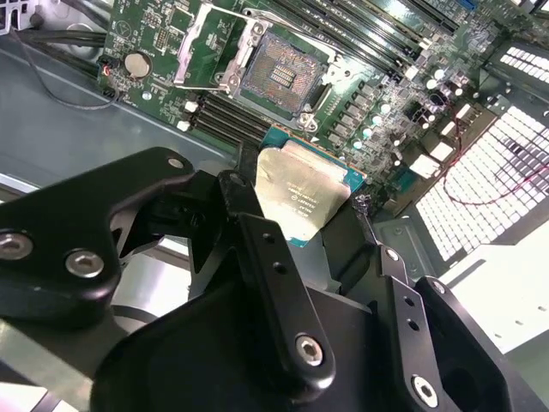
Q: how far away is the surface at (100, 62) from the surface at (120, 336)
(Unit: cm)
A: Close to 27.7 centimetres.
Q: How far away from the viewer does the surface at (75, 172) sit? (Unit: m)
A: The depth is 0.219 metres.
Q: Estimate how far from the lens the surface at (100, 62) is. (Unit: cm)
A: Looks like 27.4 centimetres.
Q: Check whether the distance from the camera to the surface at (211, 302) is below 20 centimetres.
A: Yes
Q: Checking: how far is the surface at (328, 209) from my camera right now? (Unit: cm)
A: I'd say 14.8 centimetres.
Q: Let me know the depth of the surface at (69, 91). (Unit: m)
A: It's 0.283 metres away.
